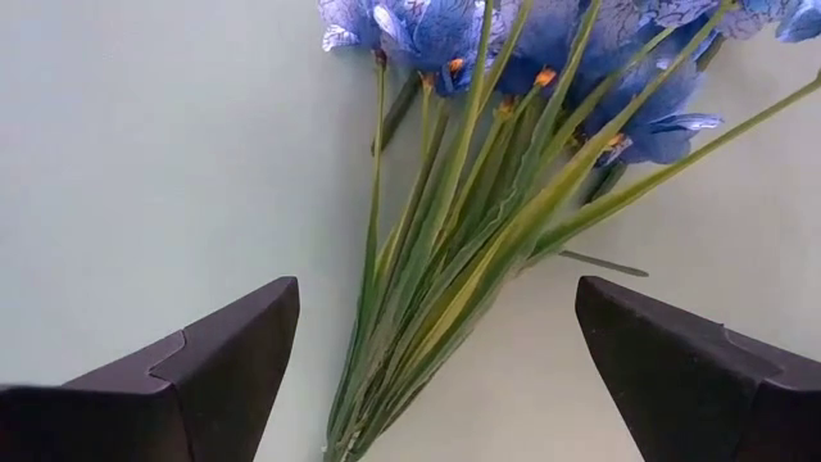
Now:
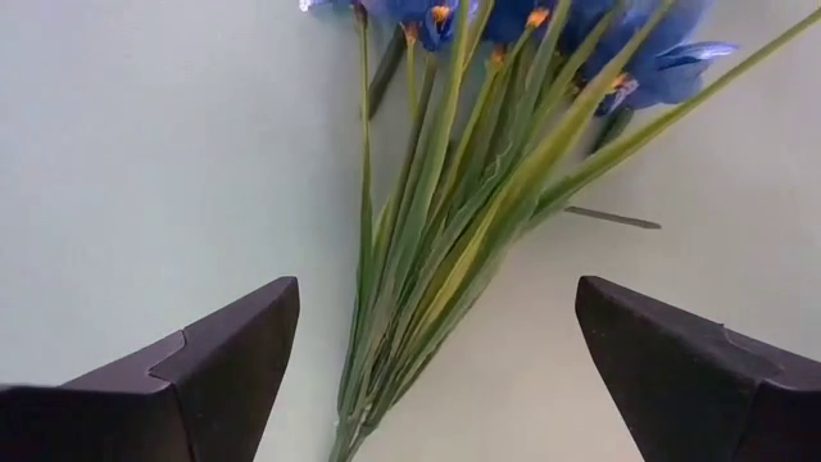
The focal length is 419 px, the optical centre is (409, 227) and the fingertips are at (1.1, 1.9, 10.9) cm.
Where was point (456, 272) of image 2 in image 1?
[453, 307]
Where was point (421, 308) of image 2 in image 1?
[417, 339]
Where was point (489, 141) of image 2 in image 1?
[491, 186]
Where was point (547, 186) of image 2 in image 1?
[545, 231]
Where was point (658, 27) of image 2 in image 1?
[653, 97]
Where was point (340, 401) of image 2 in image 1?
[330, 426]
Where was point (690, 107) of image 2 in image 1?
[679, 168]
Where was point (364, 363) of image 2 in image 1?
[358, 390]
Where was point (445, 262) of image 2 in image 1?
[444, 295]
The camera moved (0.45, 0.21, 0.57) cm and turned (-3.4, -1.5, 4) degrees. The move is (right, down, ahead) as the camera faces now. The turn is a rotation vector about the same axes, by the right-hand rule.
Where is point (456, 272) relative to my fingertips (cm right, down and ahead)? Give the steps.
Same point in image 1: (453, 307)
Lens distortion: small, but there's too little parallax to triangulate reliably
Depth ≈ 11.5 cm
Right of the camera = (x - centre x) × depth / focal length = (456 - 409) × 11.5 / 419 = 1.3 cm
Down from the camera = (y - centre y) × depth / focal length = (272 - 227) × 11.5 / 419 = 1.2 cm
Offset = (right, down, depth) - fingertips = (1.3, 1.2, 11.5) - (1.1, 1.9, 10.9) = (0.2, -0.7, 0.6) cm
Would closing now pinch that exact spot? maybe
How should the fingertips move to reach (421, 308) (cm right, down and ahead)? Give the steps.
Same point in image 1: (417, 339)
Lens distortion: small
Without the rotation = (417, 339) rotated by (3.4, 1.5, -4) degrees = (435, 312)
Disparity in x = 435 - 421 = 14 px
Pixels from centre = 435 - 409 = 26 px
Depth = (focal length × move right - pixels from centre × move ahead) / disparity = (419 × 0.45 - 26 × 0.57) / 14 = (188.55 - 14.82) / 14 = 173.73 / 14 = 12.4 cm
Right of the camera = (x - centre x) × depth / focal length = (421 - 409) × 12.4 / 419 = 0.4 cm
Down from the camera = (y - centre y) × depth / focal length = (308 - 227) × 12.4 / 419 = 2.4 cm
Offset = (right, down, depth) - fingertips = (0.4, 2.4, 12.4) - (1.1, 1.9, 10.9) = (-0.7, 0.5, 1.5) cm
Would closing now pinch that exact spot? maybe
